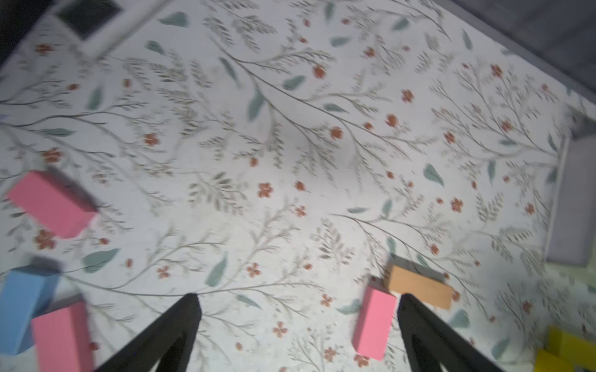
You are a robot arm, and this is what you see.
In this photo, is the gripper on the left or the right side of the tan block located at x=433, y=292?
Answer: left
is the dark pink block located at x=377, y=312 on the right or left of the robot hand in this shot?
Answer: right
